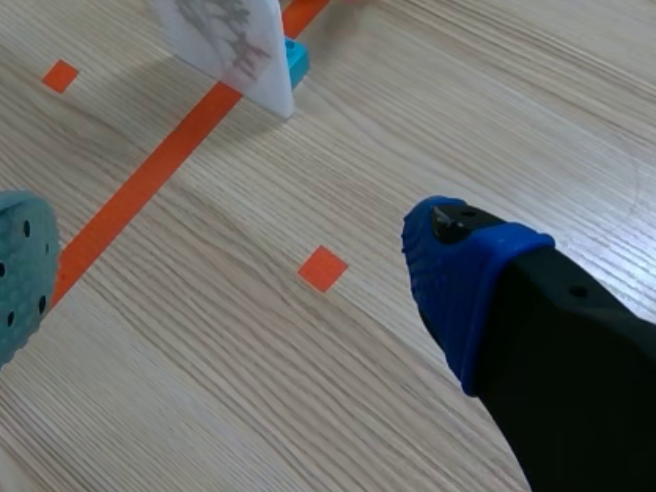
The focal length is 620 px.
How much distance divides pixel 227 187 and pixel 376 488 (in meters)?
0.176

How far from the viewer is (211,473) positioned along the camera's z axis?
0.303 metres

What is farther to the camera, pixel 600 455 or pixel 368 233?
pixel 368 233

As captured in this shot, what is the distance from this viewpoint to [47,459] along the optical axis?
310mm

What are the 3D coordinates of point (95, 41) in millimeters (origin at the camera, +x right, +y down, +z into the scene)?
(-156, -137, 395)

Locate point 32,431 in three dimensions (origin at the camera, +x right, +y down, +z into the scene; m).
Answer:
(-0.154, 0.096, 0.315)

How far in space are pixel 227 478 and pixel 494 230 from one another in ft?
0.781

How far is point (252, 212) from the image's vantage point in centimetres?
34.5

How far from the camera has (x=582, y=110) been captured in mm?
349

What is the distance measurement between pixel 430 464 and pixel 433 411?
0.95 inches

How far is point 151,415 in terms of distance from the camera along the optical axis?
0.314m

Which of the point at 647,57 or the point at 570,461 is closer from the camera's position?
the point at 570,461

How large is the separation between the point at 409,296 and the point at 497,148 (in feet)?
0.323

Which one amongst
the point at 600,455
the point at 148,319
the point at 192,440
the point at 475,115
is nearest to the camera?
the point at 600,455

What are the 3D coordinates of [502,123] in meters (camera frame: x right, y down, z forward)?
(0.098, -0.070, 0.351)

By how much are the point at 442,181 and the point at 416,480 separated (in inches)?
6.02

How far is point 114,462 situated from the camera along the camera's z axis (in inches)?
12.11

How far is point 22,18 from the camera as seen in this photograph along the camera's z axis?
40.7 cm

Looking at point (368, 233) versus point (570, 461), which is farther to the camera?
point (368, 233)

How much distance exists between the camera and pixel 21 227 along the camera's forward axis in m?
0.110

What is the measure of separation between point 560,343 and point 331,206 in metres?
0.257

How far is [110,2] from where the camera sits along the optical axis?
1.329 feet

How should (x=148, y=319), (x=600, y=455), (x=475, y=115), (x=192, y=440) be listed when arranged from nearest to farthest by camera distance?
(x=600, y=455) → (x=192, y=440) → (x=148, y=319) → (x=475, y=115)
